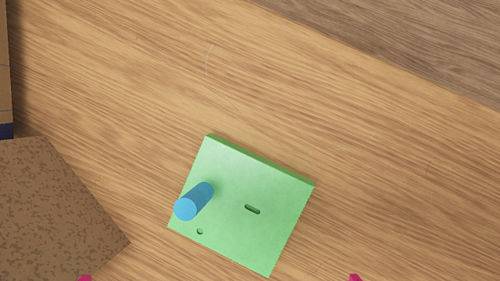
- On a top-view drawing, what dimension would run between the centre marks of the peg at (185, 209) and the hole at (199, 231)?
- 3.4 cm
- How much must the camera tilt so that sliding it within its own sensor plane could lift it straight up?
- 79 deg
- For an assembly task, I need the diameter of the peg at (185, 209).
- 1.6 cm
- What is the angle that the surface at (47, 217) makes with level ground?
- 90 deg
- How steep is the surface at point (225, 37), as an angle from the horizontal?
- 0 deg
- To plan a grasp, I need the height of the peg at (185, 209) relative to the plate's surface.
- 4.2 cm
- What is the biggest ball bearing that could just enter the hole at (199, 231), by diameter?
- 0.6 cm
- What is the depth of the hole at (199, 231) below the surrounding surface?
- 0.3 cm
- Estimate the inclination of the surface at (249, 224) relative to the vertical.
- 90 deg
